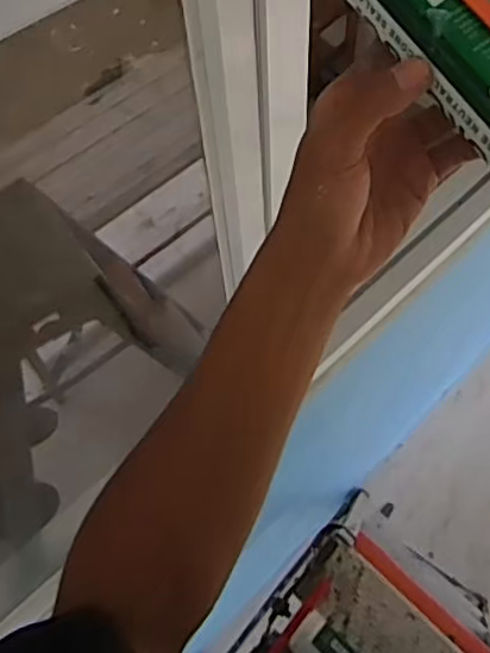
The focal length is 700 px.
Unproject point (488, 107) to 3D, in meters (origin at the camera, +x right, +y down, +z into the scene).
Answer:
(0.105, -0.094, 0.287)

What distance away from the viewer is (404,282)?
3.885 feet

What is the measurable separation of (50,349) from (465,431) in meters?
1.29

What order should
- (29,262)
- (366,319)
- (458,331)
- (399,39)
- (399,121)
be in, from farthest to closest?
(458,331), (366,319), (29,262), (399,121), (399,39)

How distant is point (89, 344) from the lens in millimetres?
2294

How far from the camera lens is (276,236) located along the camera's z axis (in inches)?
14.24

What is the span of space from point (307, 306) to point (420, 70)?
0.430 feet

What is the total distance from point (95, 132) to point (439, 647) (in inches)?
68.72

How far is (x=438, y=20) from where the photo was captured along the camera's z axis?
292 mm

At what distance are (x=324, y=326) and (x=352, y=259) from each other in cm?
4.1

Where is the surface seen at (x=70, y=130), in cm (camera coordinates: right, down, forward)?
(-54.2, -61.2, 216.4)

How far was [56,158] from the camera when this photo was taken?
2098mm

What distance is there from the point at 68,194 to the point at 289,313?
161.7 cm

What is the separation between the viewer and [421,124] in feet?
1.19

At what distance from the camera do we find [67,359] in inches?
89.54

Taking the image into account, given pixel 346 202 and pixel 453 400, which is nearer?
pixel 346 202

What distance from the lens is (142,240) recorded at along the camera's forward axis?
8.505ft

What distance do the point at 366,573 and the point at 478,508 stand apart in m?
1.40

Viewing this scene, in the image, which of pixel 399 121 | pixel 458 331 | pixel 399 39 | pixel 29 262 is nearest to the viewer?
pixel 399 39

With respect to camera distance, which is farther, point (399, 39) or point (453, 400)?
point (453, 400)

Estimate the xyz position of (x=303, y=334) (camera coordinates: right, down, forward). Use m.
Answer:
(0.031, 0.003, 0.375)

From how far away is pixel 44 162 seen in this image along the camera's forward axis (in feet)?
6.89
